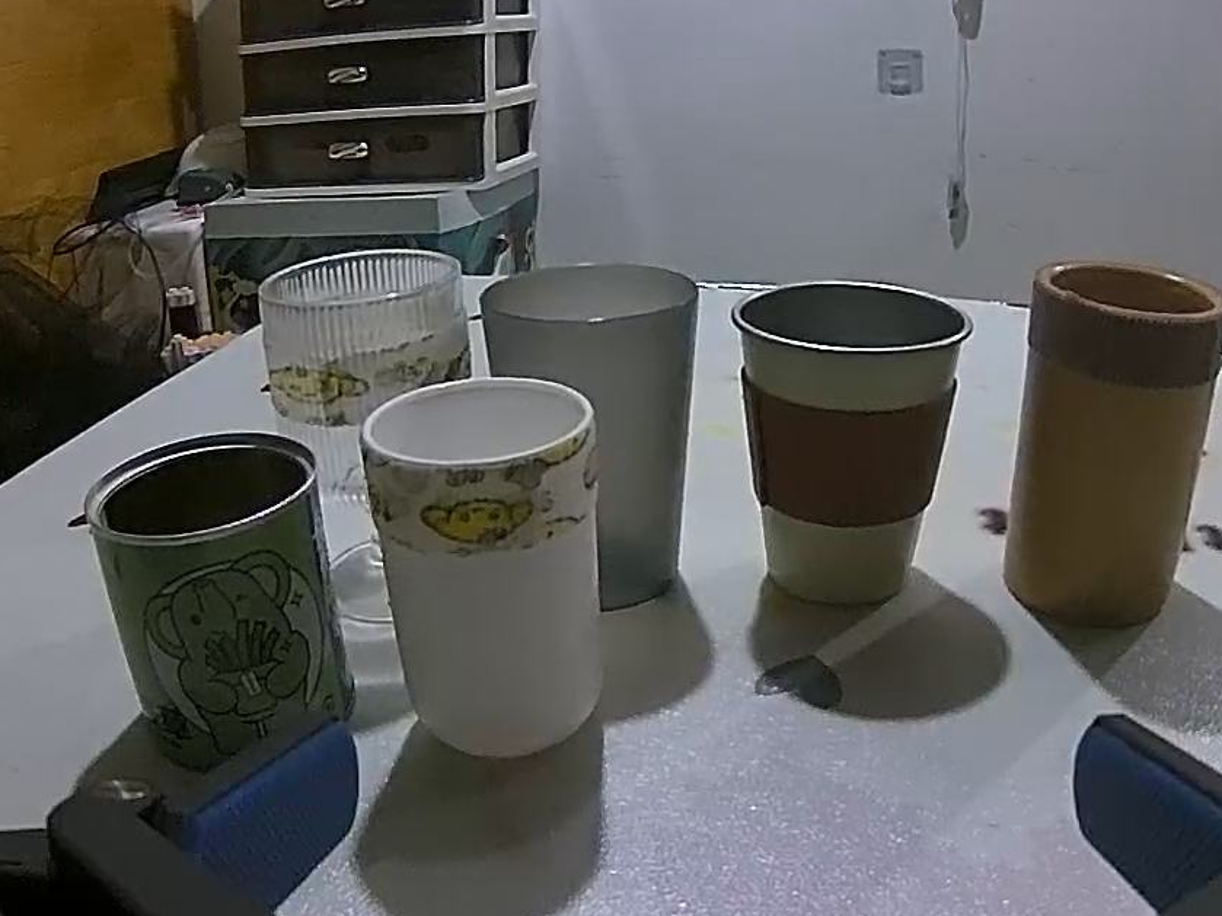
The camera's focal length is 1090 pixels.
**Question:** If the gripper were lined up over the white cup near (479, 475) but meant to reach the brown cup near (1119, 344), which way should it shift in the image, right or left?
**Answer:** right

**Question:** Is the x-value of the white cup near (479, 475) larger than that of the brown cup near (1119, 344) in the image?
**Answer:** no

